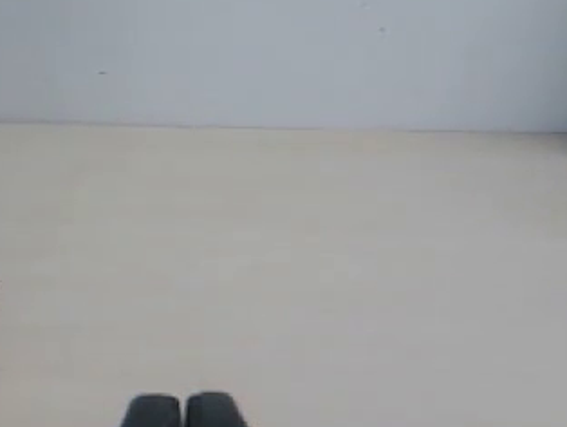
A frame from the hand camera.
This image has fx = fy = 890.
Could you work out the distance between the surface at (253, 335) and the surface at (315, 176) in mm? Around 192 mm
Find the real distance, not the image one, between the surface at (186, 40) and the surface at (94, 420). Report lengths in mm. Around 350 mm
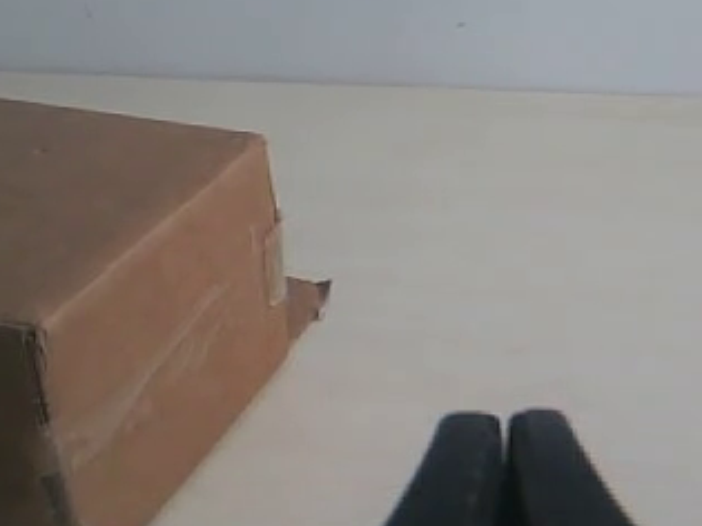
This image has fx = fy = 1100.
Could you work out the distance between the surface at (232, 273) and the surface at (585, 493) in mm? Around 318 mm
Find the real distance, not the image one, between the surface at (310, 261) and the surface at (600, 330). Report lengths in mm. Around 148 mm
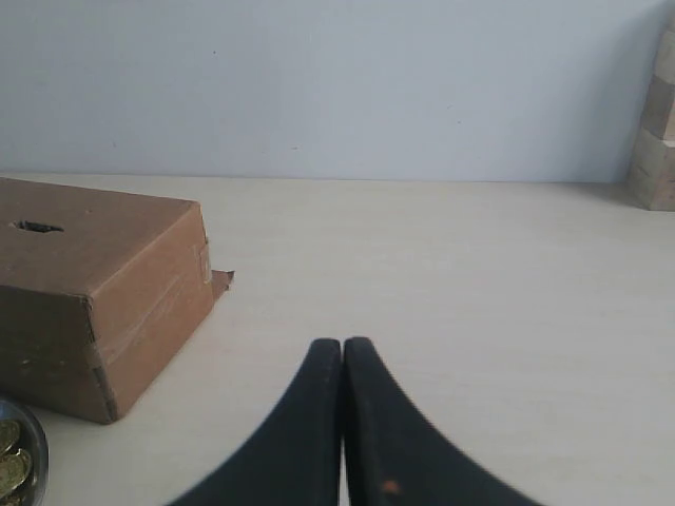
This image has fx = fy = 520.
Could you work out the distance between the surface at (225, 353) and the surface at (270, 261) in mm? Around 134 mm
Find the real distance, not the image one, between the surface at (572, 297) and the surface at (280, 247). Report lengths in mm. Around 283 mm
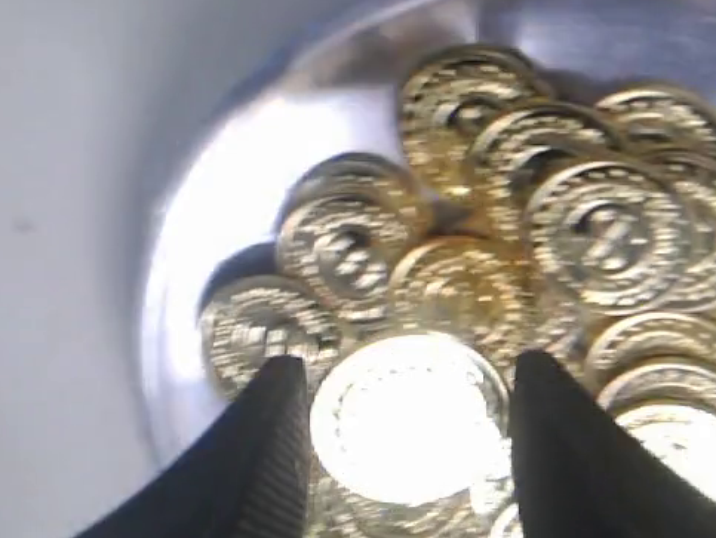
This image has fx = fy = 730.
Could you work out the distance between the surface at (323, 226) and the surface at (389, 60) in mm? Around 39 mm
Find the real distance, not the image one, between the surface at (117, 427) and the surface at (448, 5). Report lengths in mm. Around 148 mm
